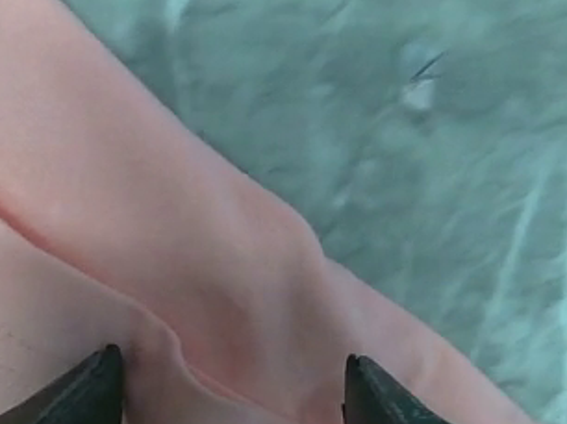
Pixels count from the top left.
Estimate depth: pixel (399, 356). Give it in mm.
156 millimetres
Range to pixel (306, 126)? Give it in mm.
161 millimetres
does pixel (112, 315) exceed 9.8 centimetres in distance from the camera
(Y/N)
Y
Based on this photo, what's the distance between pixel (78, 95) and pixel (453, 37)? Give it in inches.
4 inches
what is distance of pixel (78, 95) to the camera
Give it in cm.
12 centimetres
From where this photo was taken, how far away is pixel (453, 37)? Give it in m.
0.17 metres
